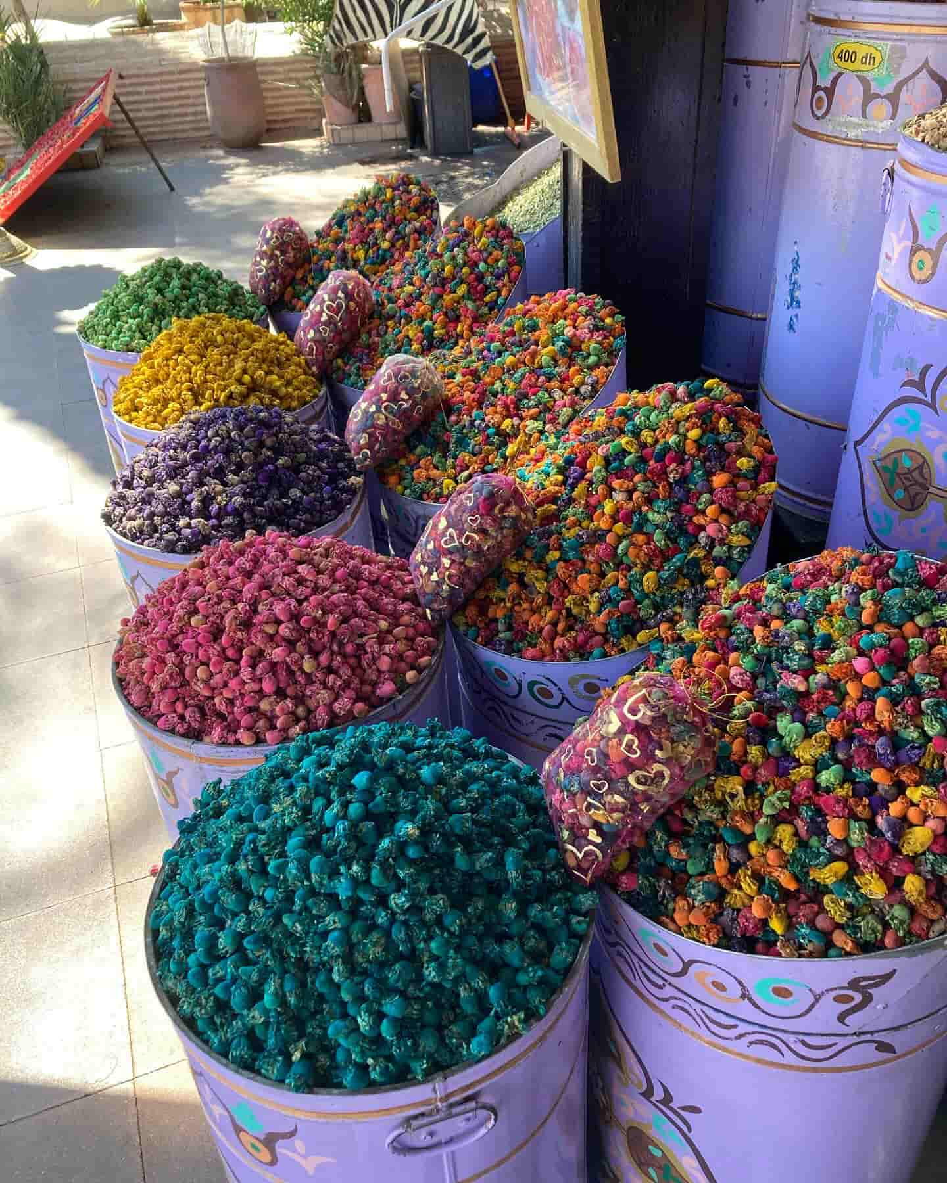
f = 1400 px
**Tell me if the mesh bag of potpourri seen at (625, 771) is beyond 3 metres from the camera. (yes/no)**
no

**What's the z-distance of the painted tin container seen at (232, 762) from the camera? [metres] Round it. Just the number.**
1.6

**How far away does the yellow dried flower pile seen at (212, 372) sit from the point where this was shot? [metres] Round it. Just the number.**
2.3

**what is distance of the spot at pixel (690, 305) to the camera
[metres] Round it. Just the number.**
2.6

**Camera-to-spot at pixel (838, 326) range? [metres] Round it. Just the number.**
2.0

